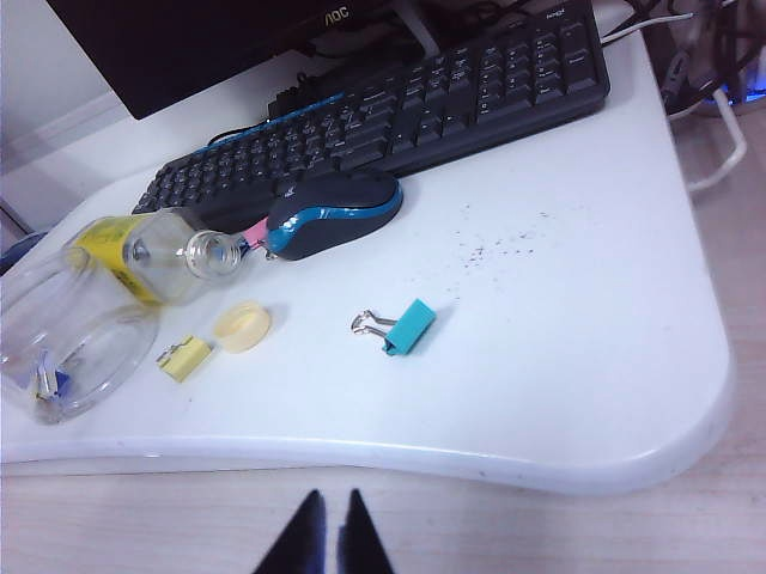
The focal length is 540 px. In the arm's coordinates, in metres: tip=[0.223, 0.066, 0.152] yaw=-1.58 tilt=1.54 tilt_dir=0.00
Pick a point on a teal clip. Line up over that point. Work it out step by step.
Teal clip: at (408, 329)
Where the gripper would land: below the picture
Offset right in the picture ≈ -0.014 m
Offset up in the picture ≈ 0.134 m
Picture right, in the arm's axes = (cos(yaw), sin(yaw)) = (cos(-1.58), sin(-1.58)) = (-0.009, -1.000)
Picture up, in the arm's axes = (-sin(yaw), cos(yaw)) = (1.000, -0.009)
Move = offset right × picture right + offset up × picture up = -0.014 × (-0.009, -1.000) + 0.134 × (1.000, -0.009) = (0.134, 0.013) m
Target = tip + move = (0.223, 0.066) + (0.134, 0.013) = (0.357, 0.079) m
Length of the move = √(0.134² + 0.013²) = 0.135 m
Lined up before moving (within 0.02 m)? 0.135 ≥ 0.02, so no
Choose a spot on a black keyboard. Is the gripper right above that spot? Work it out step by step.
Black keyboard: at (500, 89)
Where the gripper would land: below the picture
Offset right in the picture ≈ 0.067 m
Offset up in the picture ≈ 0.323 m
Picture right, in the arm's axes = (cos(yaw), sin(yaw)) = (cos(-1.58), sin(-1.58)) = (-0.009, -1.000)
Picture up, in the arm's axes = (-sin(yaw), cos(yaw)) = (1.000, -0.009)
Move = offset right × picture right + offset up × picture up = 0.067 × (-0.009, -1.000) + 0.323 × (1.000, -0.009) = (0.322, -0.070) m
Target = tip + move = (0.223, 0.066) + (0.322, -0.070) = (0.545, -0.004) m
Length of the move = √(0.322² + (-0.070)²) = 0.330 m
Lined up (within 0.02 m)? 0.330 ≥ 0.02, so no
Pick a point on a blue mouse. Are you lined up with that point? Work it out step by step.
Blue mouse: at (328, 209)
Where the gripper would land: below the picture
Offset right in the picture ≈ -0.057 m
Offset up in the picture ≈ 0.248 m
Picture right, in the arm's axes = (cos(yaw), sin(yaw)) = (cos(-1.58), sin(-1.58)) = (-0.009, -1.000)
Picture up, in the arm's axes = (-sin(yaw), cos(yaw)) = (1.000, -0.009)
Move = offset right × picture right + offset up × picture up = -0.057 × (-0.009, -1.000) + 0.248 × (1.000, -0.009) = (0.249, 0.055) m
Target = tip + move = (0.223, 0.066) + (0.249, 0.055) = (0.472, 0.121) m
Length of the move = √(0.249² + 0.055²) = 0.255 m
Lined up (within 0.02 m)? 0.255 ≥ 0.02, so no
